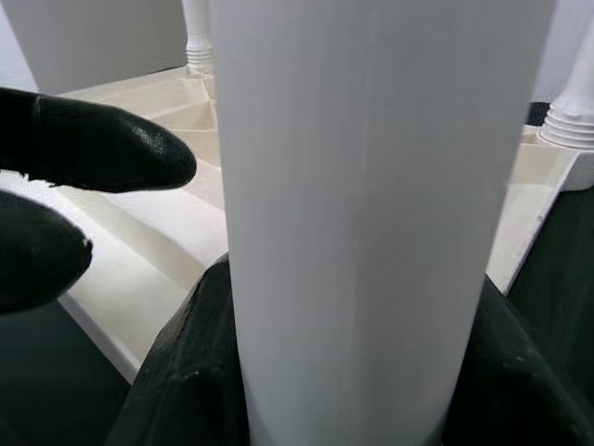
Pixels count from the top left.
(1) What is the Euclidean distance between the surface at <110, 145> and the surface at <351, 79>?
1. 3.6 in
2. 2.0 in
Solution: 1. 3.6 in
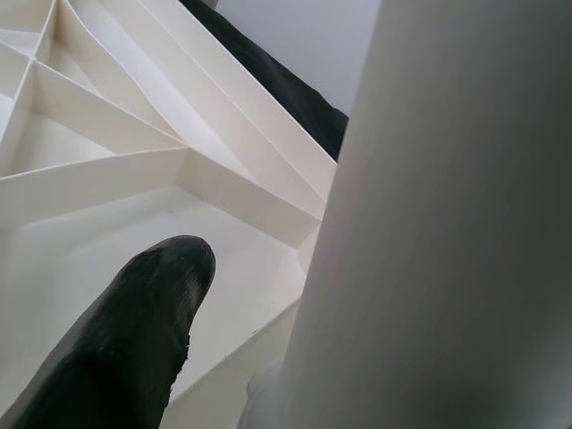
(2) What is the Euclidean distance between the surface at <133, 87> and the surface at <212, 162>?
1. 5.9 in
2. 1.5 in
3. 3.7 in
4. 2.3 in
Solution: 3. 3.7 in
